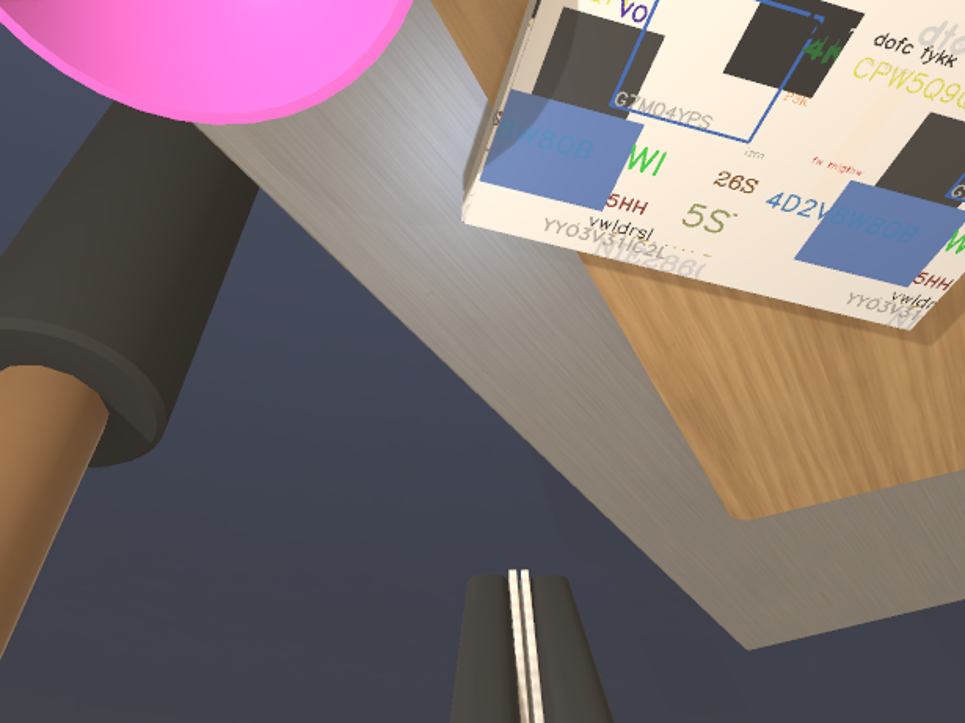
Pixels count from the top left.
The gripper should point straight at the book. How far must it move in each in-plane direction (metres)? No need to be exact. Count right and up as positive. -> (0.08, 0.04)
Determine the left-right offset of the point at x=708, y=468 from the fingertips. In metres, please. No need to be exact. Positive means right. -> 0.10
Tell me the sideways offset of the point at x=735, y=225 relative to the end effector. In metres, please. No need to be exact. Positive means right. -> 0.08
gap between jaw tips and the point at x=779, y=521 (metres)? No need to be exact. -> 0.32
I need the approach-axis distance from the fingertips to the book. In metres, please. No need to be exact. -> 0.14
